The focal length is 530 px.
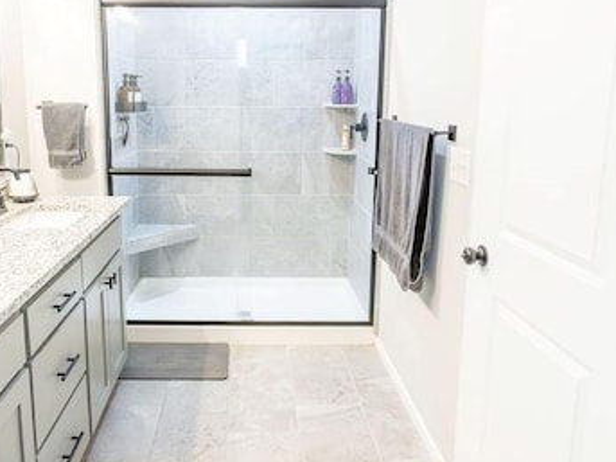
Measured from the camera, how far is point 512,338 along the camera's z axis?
156cm

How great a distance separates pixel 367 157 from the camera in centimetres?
335

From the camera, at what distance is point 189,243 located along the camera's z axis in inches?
148

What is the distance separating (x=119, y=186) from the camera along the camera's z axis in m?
3.06

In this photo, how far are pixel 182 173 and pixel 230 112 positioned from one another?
0.82 m

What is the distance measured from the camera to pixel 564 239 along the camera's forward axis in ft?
4.32

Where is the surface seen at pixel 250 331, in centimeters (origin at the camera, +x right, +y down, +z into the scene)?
(-36, 60, 322)

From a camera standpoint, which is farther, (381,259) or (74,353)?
(381,259)

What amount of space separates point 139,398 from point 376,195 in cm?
158

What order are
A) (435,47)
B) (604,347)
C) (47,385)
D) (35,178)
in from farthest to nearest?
(35,178) → (435,47) → (47,385) → (604,347)

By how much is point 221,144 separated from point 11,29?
1.58 m

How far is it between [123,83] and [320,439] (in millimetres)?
2301

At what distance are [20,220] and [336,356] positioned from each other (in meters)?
1.85

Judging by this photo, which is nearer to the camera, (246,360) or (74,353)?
(74,353)

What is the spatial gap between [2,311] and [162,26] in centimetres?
273

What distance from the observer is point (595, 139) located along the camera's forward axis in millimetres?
1195

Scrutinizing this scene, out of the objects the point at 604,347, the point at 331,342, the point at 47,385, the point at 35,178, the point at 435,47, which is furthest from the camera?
the point at 331,342

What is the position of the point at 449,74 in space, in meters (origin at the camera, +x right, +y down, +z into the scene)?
(0.52, -0.59, 2.01)

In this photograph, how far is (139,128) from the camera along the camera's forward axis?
11.4ft

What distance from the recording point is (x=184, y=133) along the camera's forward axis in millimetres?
3645

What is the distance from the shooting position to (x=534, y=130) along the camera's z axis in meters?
1.40

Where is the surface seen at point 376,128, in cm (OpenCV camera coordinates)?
(37, -59, 305)

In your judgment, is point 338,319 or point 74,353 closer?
point 74,353
